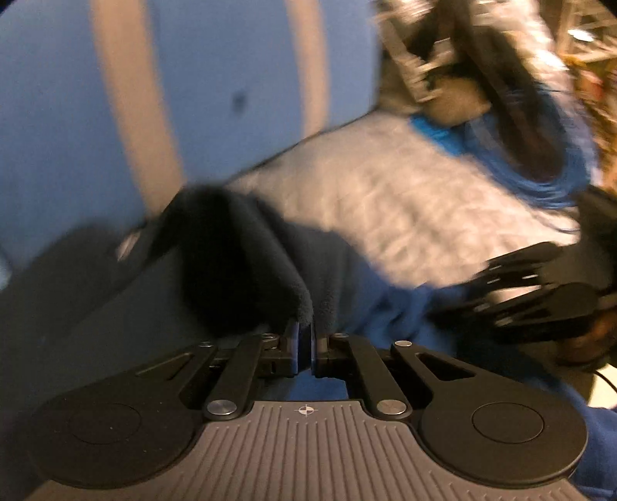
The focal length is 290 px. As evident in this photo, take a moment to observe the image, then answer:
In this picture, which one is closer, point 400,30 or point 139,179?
point 139,179

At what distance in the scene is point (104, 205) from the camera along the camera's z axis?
8.92 inches

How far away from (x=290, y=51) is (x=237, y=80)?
3.60 inches

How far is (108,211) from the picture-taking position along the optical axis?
233 millimetres

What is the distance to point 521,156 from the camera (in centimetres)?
42.7

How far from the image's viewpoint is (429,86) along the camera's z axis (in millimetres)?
469

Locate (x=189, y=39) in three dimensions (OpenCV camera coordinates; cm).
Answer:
(-11.7, -21.8, 20.6)

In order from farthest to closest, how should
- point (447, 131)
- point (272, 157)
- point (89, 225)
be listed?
point (447, 131), point (272, 157), point (89, 225)

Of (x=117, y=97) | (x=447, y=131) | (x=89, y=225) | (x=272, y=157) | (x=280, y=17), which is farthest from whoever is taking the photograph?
(x=447, y=131)

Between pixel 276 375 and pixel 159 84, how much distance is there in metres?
0.270

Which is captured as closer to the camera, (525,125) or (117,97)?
(117,97)

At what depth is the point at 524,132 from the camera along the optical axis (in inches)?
15.91

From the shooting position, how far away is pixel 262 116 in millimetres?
322

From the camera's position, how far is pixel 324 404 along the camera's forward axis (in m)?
0.065

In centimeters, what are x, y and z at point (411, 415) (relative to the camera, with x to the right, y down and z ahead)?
(2.7, 4.0, 6.0)

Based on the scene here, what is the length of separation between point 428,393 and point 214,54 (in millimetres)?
329

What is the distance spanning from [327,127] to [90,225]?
37.4cm

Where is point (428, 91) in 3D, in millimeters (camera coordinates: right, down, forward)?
(252, -341, 473)

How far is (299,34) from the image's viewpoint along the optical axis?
0.961ft

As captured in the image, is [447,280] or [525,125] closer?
[447,280]

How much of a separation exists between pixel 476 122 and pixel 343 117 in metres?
0.287

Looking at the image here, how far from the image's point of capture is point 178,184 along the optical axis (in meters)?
0.282

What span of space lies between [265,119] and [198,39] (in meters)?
0.139
